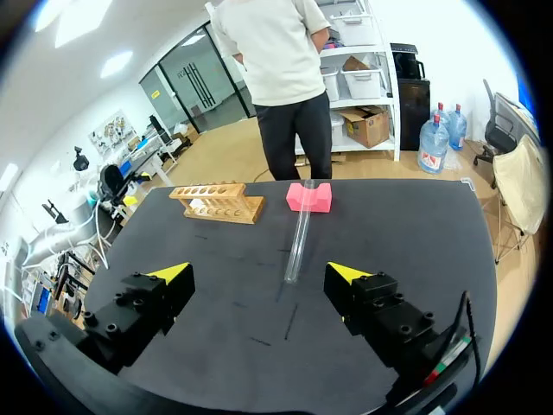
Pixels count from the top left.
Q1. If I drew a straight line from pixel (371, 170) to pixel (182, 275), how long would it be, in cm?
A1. 158.5 centimetres

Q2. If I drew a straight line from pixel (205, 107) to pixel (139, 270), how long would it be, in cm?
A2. 409.5 centimetres

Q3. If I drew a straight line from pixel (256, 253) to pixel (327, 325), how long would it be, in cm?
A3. 18.1 centimetres

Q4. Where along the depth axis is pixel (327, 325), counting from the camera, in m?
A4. 0.198 metres

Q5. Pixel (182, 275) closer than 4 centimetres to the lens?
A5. no

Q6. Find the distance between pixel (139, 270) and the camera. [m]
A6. 0.412 metres

